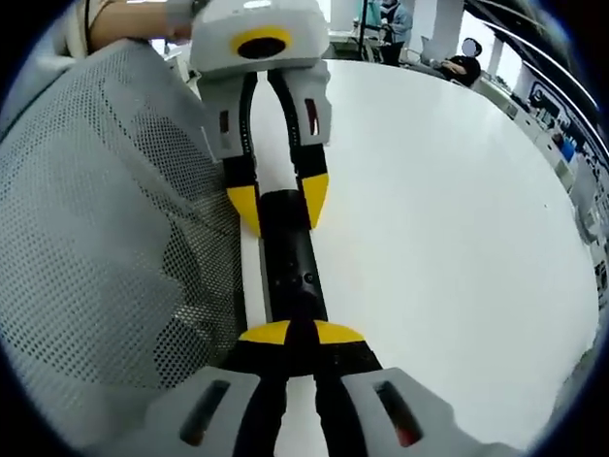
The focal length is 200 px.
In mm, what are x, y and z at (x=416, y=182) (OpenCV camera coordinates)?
(133, -54, 213)

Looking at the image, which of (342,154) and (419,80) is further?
(419,80)

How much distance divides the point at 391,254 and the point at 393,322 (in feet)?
0.195

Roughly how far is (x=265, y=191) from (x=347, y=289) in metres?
0.126

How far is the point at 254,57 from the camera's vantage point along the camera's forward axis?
8.6cm

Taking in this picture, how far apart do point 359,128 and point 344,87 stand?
18.8 cm

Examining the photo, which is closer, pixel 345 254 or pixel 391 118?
pixel 345 254

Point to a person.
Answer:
[468, 54]

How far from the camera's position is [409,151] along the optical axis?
244 mm

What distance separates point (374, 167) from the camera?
0.225 metres

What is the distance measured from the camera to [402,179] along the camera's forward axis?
0.216 m

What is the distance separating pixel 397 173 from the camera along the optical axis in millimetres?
220

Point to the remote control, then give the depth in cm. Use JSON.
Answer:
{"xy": [289, 258], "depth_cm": 15.2}

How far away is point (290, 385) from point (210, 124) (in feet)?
0.641

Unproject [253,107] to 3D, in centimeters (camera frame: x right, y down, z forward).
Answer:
(-9.2, -22.2, 31.8)

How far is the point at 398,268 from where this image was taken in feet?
0.529

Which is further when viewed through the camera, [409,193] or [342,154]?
[342,154]

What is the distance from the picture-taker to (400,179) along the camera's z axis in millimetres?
216

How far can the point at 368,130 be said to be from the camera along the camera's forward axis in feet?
0.879
